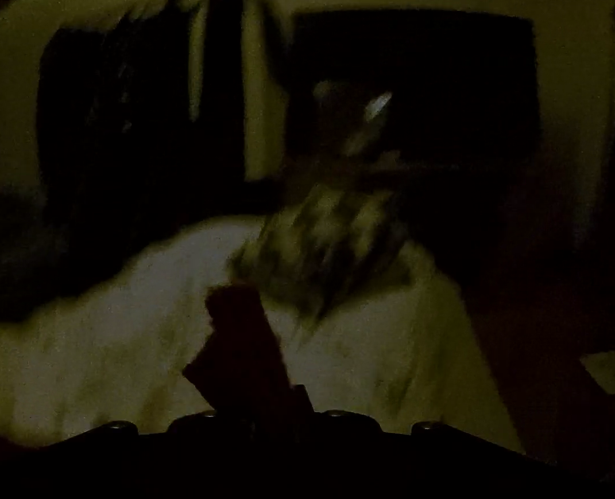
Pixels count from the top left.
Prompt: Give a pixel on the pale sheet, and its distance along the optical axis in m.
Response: 59,367, 0.46 m

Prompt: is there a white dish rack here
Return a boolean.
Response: False

